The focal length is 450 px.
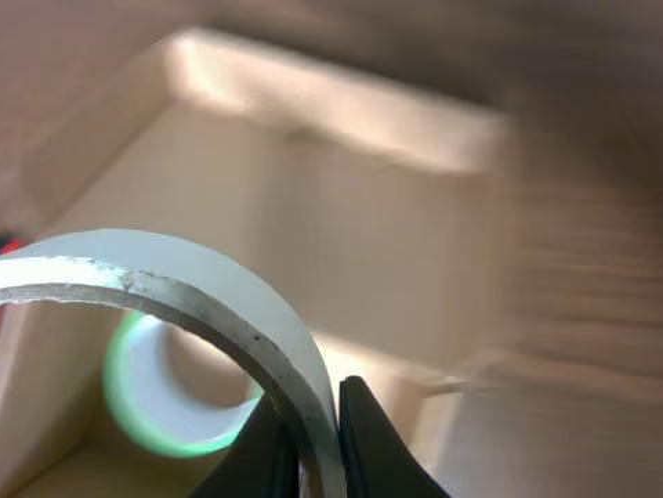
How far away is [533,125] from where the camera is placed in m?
0.28

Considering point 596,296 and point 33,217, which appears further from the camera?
point 33,217

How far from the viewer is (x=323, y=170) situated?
0.913 ft

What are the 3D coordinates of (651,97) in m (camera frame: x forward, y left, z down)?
(0.275, -0.196, -0.093)

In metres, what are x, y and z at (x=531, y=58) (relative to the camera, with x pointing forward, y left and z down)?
(0.280, -0.125, -0.119)

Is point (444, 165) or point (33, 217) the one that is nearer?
point (444, 165)

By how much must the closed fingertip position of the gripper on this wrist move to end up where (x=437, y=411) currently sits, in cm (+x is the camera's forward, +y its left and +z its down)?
(19.0, -6.9, 6.8)

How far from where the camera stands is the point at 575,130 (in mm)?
278

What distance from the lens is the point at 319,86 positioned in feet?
0.84

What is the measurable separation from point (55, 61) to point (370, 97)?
0.22 meters

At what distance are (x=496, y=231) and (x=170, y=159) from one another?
21.4 centimetres

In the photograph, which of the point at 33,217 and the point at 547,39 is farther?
the point at 33,217

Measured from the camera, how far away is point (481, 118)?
0.28 m

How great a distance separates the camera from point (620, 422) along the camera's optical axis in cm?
27.8

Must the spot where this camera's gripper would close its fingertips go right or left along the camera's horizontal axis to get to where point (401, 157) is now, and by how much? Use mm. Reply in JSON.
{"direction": "right", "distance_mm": 46}

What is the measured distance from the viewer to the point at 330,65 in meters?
0.29

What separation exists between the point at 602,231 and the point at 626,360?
0.08 m

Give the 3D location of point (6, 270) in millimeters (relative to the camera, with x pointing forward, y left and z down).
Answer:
(68, 51, 3)

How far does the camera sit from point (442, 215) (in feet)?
0.92

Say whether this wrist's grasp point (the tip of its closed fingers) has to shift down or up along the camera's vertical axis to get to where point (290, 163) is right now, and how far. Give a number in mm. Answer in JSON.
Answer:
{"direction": "up", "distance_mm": 88}

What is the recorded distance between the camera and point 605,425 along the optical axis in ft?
0.91

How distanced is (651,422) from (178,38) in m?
0.39

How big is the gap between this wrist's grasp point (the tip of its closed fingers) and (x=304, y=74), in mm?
207

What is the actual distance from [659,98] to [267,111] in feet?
0.79

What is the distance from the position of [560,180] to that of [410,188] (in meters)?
0.09
